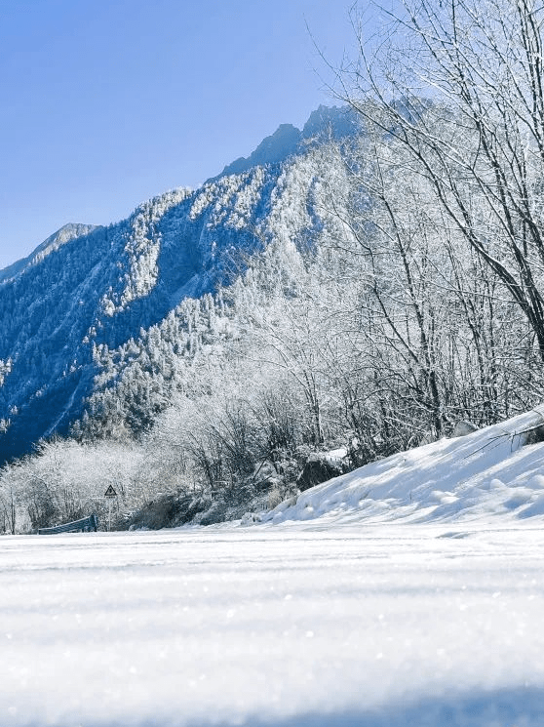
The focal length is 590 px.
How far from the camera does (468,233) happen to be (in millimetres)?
6197

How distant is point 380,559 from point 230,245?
14.7 meters

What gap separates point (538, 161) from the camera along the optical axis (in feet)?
20.6

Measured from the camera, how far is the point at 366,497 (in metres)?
6.53

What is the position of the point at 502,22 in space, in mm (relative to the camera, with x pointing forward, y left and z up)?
(5764, -2233, 3295)

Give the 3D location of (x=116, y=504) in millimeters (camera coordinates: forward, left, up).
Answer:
(54070, 14363, -13065)

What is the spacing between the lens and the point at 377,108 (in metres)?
6.82

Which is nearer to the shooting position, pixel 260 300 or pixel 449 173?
pixel 449 173

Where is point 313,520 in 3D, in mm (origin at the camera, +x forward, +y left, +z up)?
(6542, -461, -1748)

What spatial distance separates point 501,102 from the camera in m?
5.92

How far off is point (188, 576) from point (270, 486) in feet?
66.3

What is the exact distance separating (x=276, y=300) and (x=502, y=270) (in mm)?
13299

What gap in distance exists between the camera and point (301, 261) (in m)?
15.3

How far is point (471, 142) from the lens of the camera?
6513 millimetres

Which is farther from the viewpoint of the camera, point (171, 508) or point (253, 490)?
point (171, 508)

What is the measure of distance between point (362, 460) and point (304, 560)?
10523 millimetres

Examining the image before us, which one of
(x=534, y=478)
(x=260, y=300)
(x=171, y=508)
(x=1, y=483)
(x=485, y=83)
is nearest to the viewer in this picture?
(x=534, y=478)

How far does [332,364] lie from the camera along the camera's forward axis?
1353 cm

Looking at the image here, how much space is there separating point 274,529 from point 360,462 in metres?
7.45

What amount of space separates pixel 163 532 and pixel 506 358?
13.1 feet

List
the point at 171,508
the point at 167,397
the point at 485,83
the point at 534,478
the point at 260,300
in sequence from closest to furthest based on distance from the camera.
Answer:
the point at 534,478
the point at 485,83
the point at 260,300
the point at 171,508
the point at 167,397

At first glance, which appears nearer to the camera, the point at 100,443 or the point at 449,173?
the point at 449,173

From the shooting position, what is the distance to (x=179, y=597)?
1.02 m
